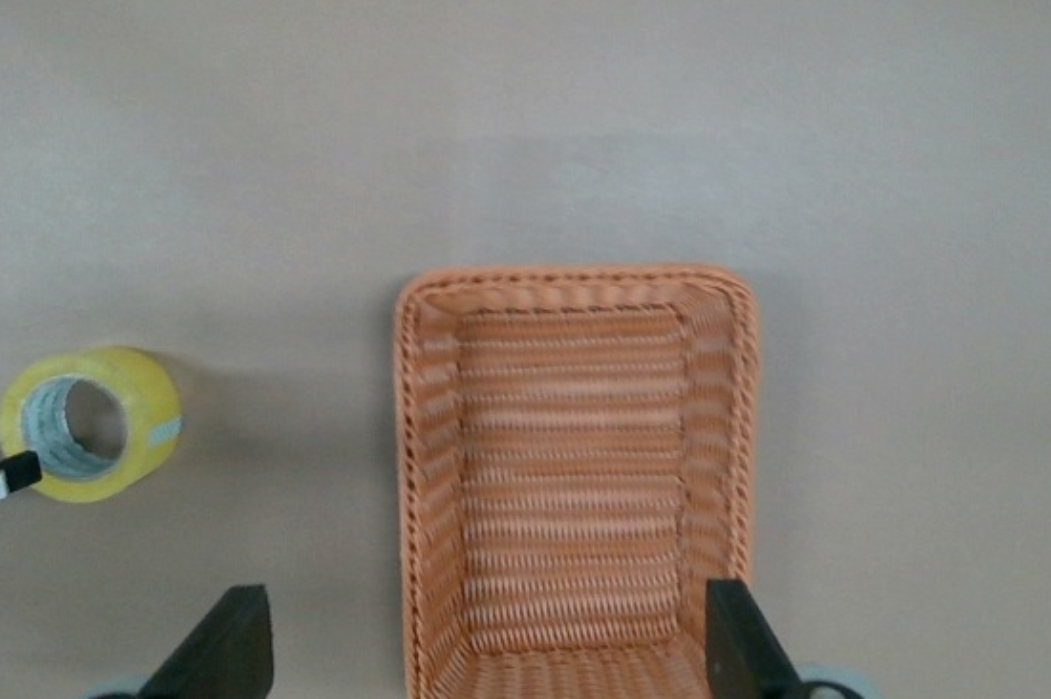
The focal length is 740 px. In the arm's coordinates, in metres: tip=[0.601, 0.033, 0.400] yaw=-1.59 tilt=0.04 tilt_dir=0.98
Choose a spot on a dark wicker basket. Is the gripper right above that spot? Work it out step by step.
Dark wicker basket: pixel (417, 495)
Where the gripper would land: (534, 354)
Offset right in the picture: about -0.081 m
Offset up in the picture: about -0.091 m
Picture right, in the arm's axes = (cos(yaw), sin(yaw)) = (cos(-1.59), sin(-1.59)) = (-0.019, -1.000)
Picture up, in the arm's axes = (-sin(yaw), cos(yaw)) = (1.000, -0.019)
Move = offset right * picture right + offset up * picture up = -0.081 * (-0.019, -1.000) + (-0.091) * (1.000, -0.019) = (-0.089, 0.083) m
Target = tip + move = (0.601, 0.033) + (-0.089, 0.083) = (0.512, 0.116) m
Length of the move = sqrt((-0.089)^2 + 0.083^2) = 0.122 m
Lined up (within 0.02 m)? 0.122 >= 0.02, so no
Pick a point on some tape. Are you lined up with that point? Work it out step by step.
Tape: pixel (132, 402)
Where the gripper would land: (534, 354)
Offset right in the picture: about -0.283 m
Offset up in the picture: about -0.024 m
Picture right, in the arm's axes = (cos(yaw), sin(yaw)) = (cos(-1.59), sin(-1.59)) = (-0.019, -1.000)
Picture up, in the arm's axes = (-sin(yaw), cos(yaw)) = (1.000, -0.019)
Move = offset right * picture right + offset up * picture up = -0.283 * (-0.019, -1.000) + (-0.024) * (1.000, -0.019) = (-0.019, 0.283) m
Target = tip + move = (0.601, 0.033) + (-0.019, 0.283) = (0.582, 0.316) m
Length of the move = sqrt((-0.019)^2 + 0.283^2) = 0.284 m
Lined up (within 0.02 m)? 0.284 >= 0.02, so no
